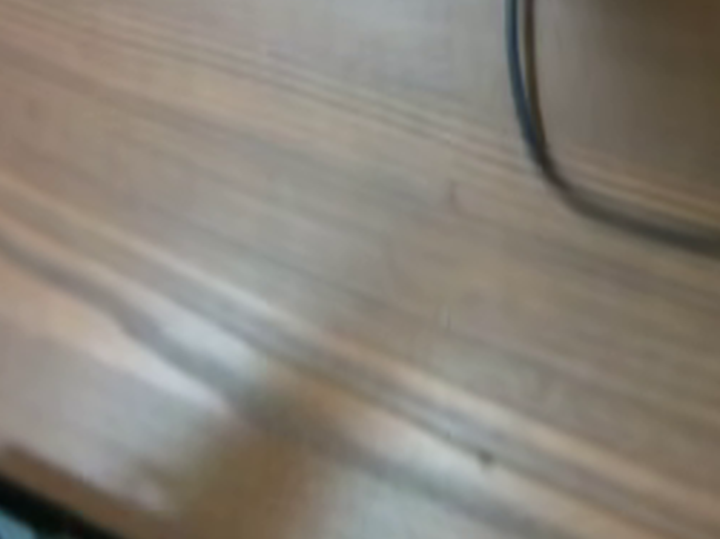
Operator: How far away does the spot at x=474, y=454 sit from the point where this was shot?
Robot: 34.3 cm
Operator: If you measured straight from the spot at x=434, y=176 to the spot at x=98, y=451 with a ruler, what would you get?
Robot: 21.8 cm
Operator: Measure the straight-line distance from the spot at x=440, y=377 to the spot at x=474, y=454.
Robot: 3.2 cm
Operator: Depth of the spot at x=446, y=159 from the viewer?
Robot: 32.7 cm
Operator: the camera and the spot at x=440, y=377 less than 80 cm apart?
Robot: yep
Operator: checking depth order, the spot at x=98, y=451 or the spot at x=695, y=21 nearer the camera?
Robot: the spot at x=695, y=21
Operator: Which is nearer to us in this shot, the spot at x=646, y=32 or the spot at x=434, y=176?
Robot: the spot at x=646, y=32
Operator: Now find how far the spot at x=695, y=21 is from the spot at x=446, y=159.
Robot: 9.5 cm
